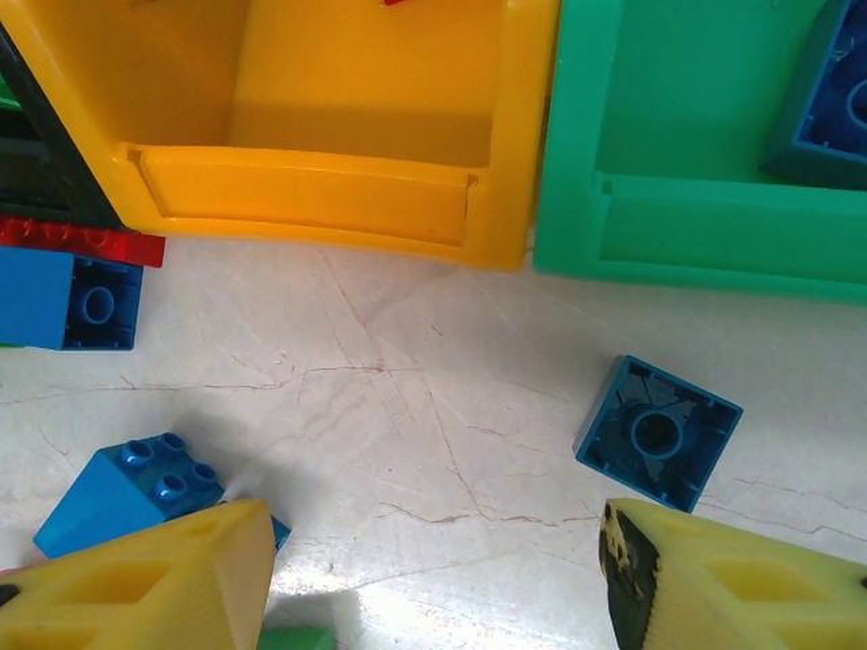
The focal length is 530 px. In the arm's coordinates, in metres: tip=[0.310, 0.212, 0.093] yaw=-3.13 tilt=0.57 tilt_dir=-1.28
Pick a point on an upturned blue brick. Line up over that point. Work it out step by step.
Upturned blue brick: at (657, 434)
Spot straight below the gripper: (479, 457)
Error right in the image ≈ 0.051 m
Error up in the image ≈ 0.009 m
Image right, in the arm's axes = (cos(yaw), sin(yaw)) = (cos(-3.13), sin(-3.13)) = (-1.000, -0.012)
Image up, in the arm's axes = (-sin(yaw), cos(yaw)) = (0.012, -1.000)
Move = error right * image right + error up * image up = 0.051 * (-1.000, -0.012) + 0.009 * (0.012, -1.000) = (-0.051, -0.010) m
New position = tip + move = (0.310, 0.212) + (-0.051, -0.010) = (0.259, 0.202) m
Distance to move = sqrt((-0.051)^2 + (-0.010)^2) = 0.052 m
Lined up before the move (within 0.02 m)? 0.052 >= 0.02, so no
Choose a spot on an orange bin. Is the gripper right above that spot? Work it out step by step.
Orange bin: at (312, 190)
Spot straight below the gripper: (479, 457)
Error right in the image ≈ -0.034 m
Error up in the image ≈ 0.072 m
Image right, in the arm's axes = (cos(yaw), sin(yaw)) = (cos(-3.13), sin(-3.13)) = (-1.000, -0.012)
Image up, in the arm's axes = (-sin(yaw), cos(yaw)) = (0.012, -1.000)
Move = error right * image right + error up * image up = -0.034 * (-1.000, -0.012) + 0.072 * (0.012, -1.000) = (0.035, -0.072) m
New position = tip + move = (0.310, 0.212) + (0.035, -0.072) = (0.345, 0.140) m
Distance to move = sqrt(0.035^2 + (-0.072)^2) = 0.080 m
Lined up (within 0.02 m)? 0.080 >= 0.02, so no
